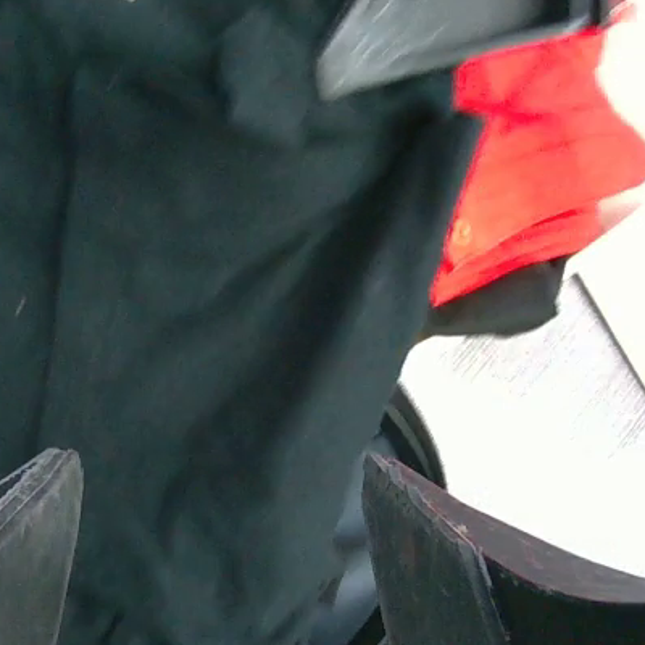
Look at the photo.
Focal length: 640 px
Operator: Am I, at my fingertips, closer than 70 cm to the red garment at 558,150? (Y/N)
Robot: Y.
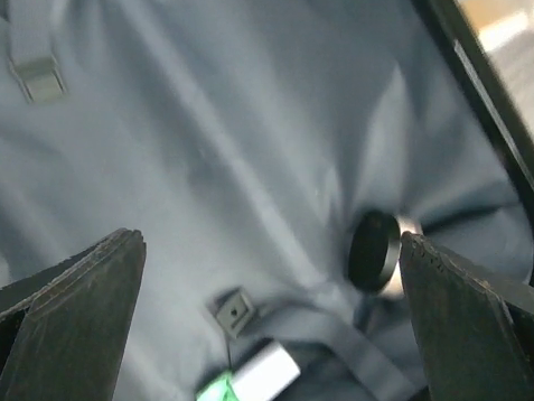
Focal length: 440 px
Operator: Am I, at my fingertips, closer than 13 cm to the small white cylinder at 271,370? (Y/N)
Robot: N.
